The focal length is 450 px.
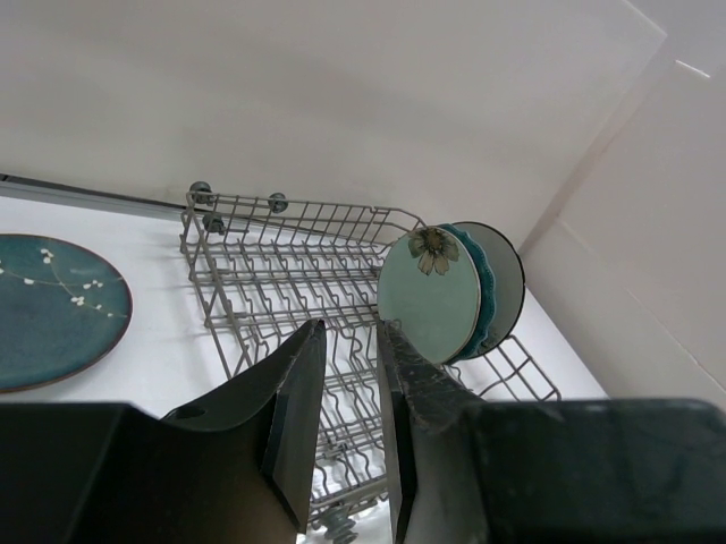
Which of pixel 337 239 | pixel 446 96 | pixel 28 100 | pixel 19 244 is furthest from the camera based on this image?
pixel 337 239

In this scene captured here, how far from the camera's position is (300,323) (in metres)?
0.63

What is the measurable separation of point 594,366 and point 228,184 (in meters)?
0.80

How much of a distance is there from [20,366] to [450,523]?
0.51m

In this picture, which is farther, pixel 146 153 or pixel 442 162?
pixel 442 162

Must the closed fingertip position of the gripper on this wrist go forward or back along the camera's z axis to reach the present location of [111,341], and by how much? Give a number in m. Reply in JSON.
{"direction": "forward", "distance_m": 0.317}

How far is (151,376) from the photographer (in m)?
0.48

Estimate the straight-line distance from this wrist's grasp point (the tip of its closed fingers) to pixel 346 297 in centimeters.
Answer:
57.2

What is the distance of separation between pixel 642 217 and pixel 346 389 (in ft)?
2.24

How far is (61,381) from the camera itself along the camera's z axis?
440 millimetres

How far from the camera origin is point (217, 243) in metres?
0.68

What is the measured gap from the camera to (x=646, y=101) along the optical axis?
33.91 inches

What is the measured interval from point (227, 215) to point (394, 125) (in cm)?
31.4

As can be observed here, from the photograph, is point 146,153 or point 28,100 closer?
point 28,100

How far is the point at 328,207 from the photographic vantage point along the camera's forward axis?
0.80 metres

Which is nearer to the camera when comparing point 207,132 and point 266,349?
point 266,349

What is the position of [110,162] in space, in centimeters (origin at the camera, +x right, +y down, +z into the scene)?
(-36.9, -16.7, 63.4)

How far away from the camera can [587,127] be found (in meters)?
0.90

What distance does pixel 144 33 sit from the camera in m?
0.54

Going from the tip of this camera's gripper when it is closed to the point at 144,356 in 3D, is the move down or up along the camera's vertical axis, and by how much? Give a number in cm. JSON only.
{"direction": "down", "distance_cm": 7.2}

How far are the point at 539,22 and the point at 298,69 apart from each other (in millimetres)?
401

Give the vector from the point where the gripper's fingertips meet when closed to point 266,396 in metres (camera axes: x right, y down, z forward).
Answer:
(-0.013, 0.006, -0.067)

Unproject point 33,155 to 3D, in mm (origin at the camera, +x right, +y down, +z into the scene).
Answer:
(-451, -166, 594)

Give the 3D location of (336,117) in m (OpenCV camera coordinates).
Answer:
(-0.048, -0.256, 0.703)

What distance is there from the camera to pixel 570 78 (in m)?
0.81

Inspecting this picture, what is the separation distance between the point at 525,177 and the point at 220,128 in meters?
0.62

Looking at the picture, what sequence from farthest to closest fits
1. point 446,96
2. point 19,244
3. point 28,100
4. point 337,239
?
point 337,239 > point 446,96 > point 28,100 > point 19,244
